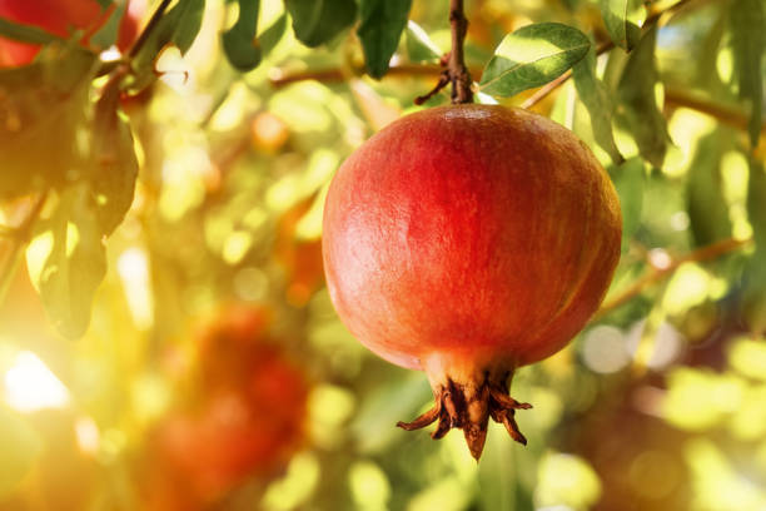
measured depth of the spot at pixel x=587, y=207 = 0.353 meters
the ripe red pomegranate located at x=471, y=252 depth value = 0.342 meters
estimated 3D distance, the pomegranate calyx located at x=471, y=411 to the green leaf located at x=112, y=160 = 0.140 meters
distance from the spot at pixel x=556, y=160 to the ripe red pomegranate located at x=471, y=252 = 0.038 meters
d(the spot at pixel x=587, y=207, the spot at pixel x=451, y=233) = 0.043 meters
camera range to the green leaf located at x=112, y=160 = 0.388 meters
